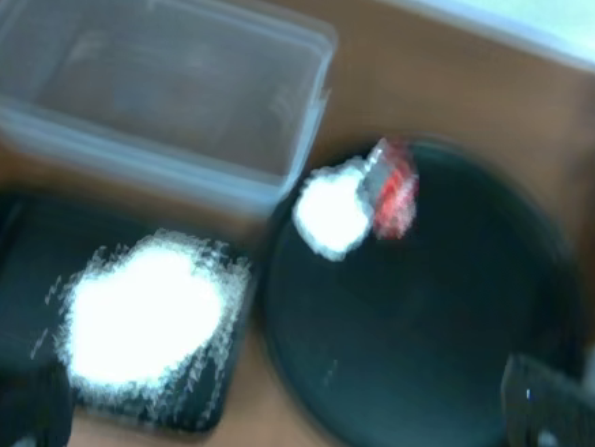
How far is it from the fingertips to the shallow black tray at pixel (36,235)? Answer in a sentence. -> From the end effector fingertips to the shallow black tray at pixel (36,235) it is 42.8 centimeters.
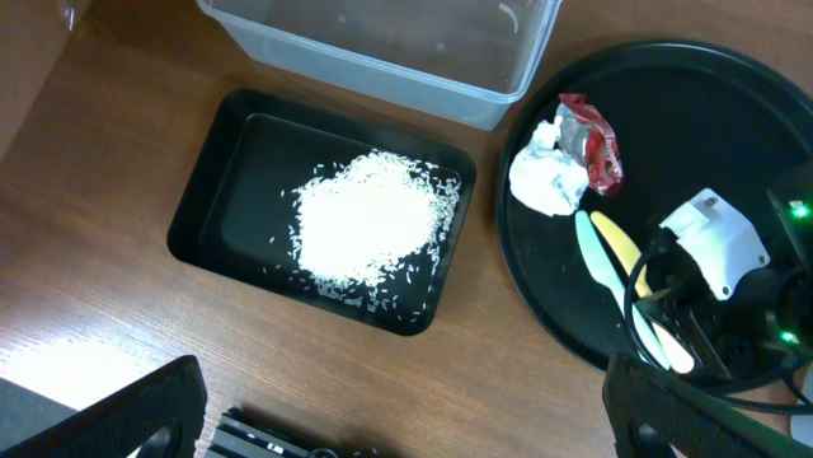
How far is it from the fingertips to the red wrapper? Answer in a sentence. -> From the end effector fingertips to the red wrapper it is 36.7 centimeters.
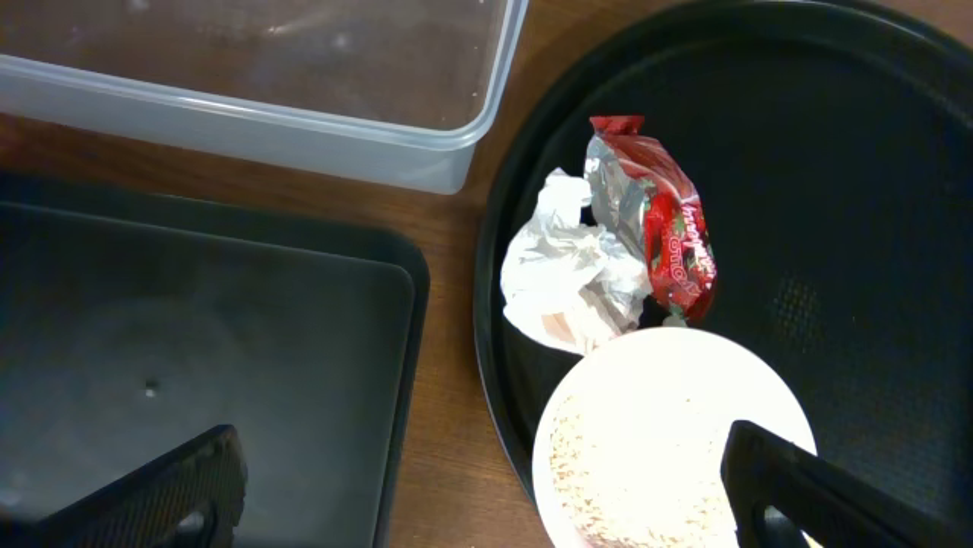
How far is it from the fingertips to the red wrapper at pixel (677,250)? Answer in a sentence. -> From the end effector fingertips to the red wrapper it is 17.4 centimeters.
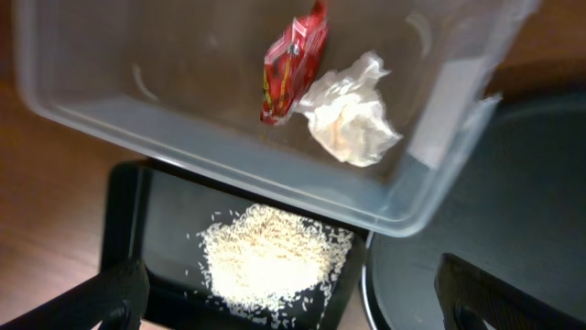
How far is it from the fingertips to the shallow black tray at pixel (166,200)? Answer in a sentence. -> From the end effector fingertips to the shallow black tray at pixel (166,200) it is 28.4 centimeters.
